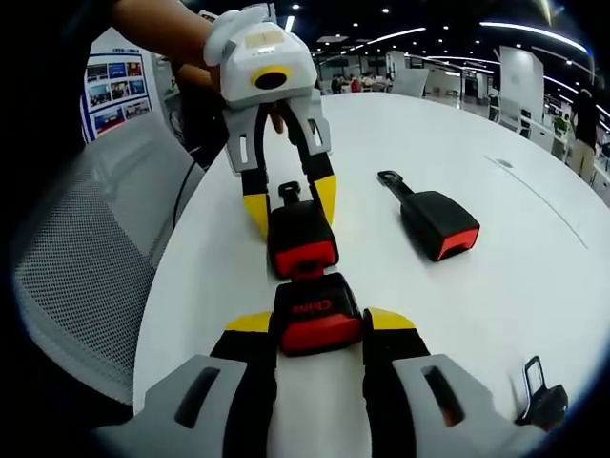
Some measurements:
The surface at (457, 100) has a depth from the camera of 383.6 centimetres.
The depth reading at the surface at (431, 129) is 45.4 centimetres.
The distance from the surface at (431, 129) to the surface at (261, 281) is 58.0 centimetres.
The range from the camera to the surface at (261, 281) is 16.3 centimetres.
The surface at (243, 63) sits 9.1 centimetres from the camera.
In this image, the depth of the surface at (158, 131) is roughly 29.6 centimetres.
